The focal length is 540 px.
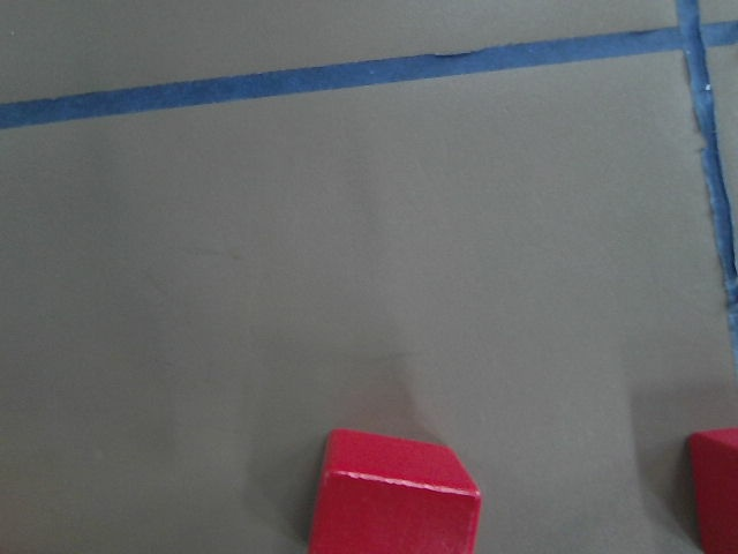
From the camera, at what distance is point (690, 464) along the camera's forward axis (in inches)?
8.61

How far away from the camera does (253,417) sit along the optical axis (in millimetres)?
213

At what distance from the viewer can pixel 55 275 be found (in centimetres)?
21.2

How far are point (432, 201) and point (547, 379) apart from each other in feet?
0.282

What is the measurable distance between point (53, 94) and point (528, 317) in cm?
21.2

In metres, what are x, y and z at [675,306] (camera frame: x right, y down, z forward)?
(0.126, 0.011, 0.222)

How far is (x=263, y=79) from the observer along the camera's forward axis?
8.60 inches

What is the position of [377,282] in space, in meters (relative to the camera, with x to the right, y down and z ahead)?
(0.003, 0.001, 0.217)

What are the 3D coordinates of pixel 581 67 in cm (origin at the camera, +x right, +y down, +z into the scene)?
(8.9, -8.9, 22.4)

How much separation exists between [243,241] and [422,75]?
3.94 inches

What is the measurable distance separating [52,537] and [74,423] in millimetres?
45

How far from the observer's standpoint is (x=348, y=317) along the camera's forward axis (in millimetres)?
216

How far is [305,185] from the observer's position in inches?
8.56

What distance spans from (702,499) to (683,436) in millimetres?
25

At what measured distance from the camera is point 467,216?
0.220 meters

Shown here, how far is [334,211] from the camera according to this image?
21.7cm

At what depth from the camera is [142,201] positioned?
8.45 inches

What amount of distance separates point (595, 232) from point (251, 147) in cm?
14.5
